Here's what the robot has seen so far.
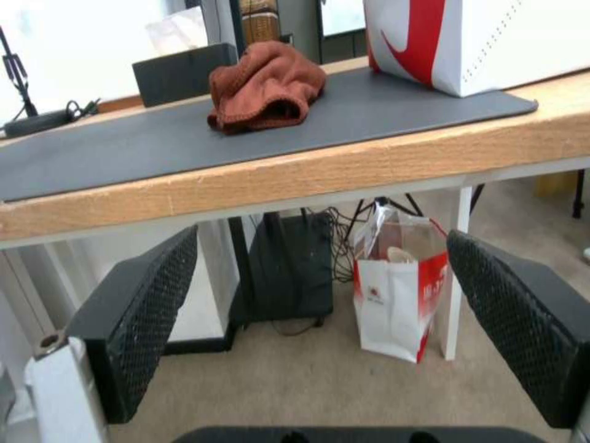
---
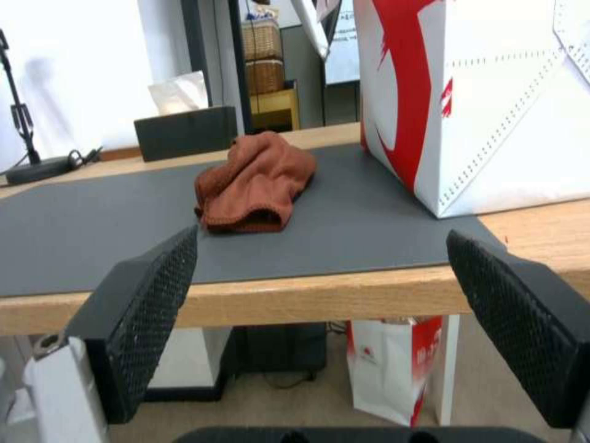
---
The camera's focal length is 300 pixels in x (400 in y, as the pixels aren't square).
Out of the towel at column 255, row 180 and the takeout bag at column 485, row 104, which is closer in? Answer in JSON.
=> {"result": "takeout bag"}
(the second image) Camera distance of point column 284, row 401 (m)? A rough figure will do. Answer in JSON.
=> {"result_m": 1.10}
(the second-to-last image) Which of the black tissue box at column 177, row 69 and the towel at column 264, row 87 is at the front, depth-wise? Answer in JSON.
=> {"result": "towel"}
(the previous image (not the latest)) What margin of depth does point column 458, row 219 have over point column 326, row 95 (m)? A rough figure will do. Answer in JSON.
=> {"result_m": 0.45}
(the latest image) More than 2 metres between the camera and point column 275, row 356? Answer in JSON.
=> {"result": false}
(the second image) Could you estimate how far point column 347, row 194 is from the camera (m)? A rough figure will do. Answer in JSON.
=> {"result_m": 0.34}
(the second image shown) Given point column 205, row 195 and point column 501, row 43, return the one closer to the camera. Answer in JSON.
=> {"result": "point column 501, row 43"}
